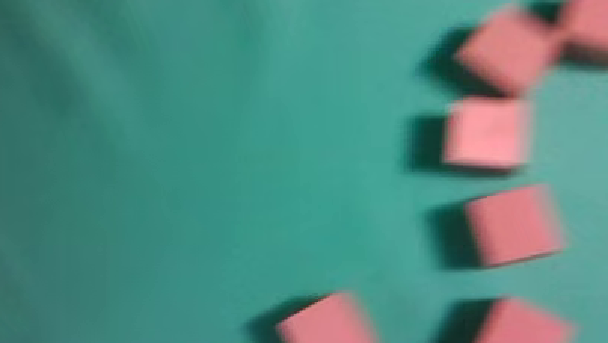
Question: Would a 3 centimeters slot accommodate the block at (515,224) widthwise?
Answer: no

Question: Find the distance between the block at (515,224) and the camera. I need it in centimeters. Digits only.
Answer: 33.6

